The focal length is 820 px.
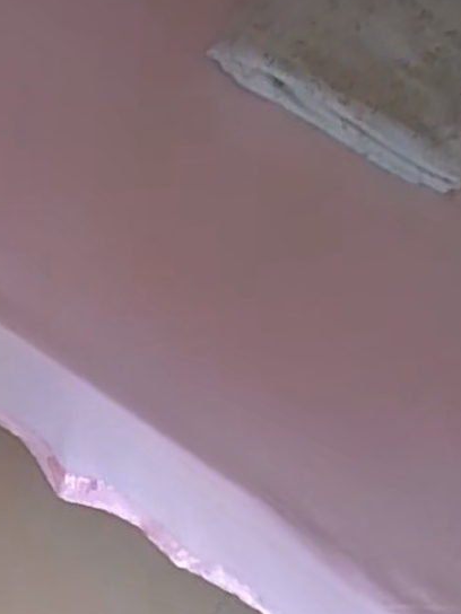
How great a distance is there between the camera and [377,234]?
35.74 inches

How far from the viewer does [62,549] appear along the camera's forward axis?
132.7 centimetres

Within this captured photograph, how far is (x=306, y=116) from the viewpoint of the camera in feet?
3.035

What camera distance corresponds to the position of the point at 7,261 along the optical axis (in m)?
0.843

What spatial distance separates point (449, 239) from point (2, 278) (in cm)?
48.4

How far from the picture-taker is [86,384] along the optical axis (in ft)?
2.706

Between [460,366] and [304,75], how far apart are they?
1.185ft

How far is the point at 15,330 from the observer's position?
0.841 meters

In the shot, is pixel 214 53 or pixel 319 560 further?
pixel 214 53

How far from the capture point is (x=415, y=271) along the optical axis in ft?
2.971

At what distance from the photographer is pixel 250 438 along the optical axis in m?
0.826

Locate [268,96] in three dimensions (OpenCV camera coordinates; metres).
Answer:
(0.041, -0.235, 0.927)

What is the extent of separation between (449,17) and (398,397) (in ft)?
1.469

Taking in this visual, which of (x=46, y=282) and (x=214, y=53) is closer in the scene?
(x=46, y=282)

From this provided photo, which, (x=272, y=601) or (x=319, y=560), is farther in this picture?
(x=272, y=601)

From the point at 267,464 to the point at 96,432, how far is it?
0.196 metres

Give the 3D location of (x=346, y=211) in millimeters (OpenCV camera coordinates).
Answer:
(124, -103, 906)

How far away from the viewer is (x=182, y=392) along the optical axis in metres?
0.838

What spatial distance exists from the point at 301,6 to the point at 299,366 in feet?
1.372

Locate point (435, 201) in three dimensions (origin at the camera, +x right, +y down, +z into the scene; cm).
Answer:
(22.4, -11.5, 92.6)

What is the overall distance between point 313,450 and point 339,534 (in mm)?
87
